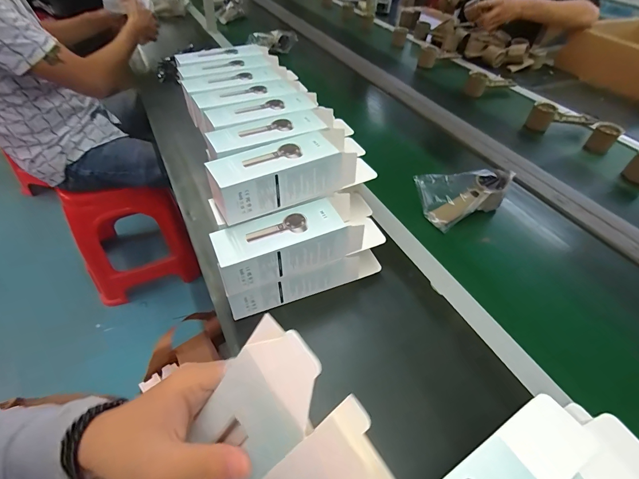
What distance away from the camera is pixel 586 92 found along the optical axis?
3.317 feet

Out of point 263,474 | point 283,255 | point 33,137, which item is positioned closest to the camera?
point 263,474

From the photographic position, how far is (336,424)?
0.15 m

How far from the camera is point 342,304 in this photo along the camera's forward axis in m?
0.49

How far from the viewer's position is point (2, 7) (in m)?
0.68

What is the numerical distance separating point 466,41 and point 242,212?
130.0 cm

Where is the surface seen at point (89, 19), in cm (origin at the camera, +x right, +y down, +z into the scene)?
(-71.9, -68.8, 104.4)

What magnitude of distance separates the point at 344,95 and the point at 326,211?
46.64 inches

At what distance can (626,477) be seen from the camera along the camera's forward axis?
0.29 m

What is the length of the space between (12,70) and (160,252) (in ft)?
3.02

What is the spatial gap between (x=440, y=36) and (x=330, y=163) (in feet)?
4.19

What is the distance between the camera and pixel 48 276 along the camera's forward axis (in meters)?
1.71

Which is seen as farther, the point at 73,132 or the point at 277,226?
the point at 73,132

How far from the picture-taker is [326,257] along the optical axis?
43.9cm

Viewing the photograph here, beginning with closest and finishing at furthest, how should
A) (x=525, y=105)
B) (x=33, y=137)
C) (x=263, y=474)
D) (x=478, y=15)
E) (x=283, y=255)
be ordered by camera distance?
(x=263, y=474) < (x=283, y=255) < (x=33, y=137) < (x=525, y=105) < (x=478, y=15)

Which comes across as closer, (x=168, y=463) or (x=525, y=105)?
(x=168, y=463)

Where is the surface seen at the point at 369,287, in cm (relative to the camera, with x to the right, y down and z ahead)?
(7.6, 7.3, 51.2)

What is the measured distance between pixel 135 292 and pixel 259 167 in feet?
3.57

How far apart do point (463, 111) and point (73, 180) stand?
1186 millimetres

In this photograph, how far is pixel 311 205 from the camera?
17.48 inches

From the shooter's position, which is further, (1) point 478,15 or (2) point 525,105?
(1) point 478,15

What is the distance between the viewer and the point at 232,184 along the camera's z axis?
0.38 m

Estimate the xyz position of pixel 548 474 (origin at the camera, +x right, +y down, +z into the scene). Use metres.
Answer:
(0.199, 0.204, 0.290)
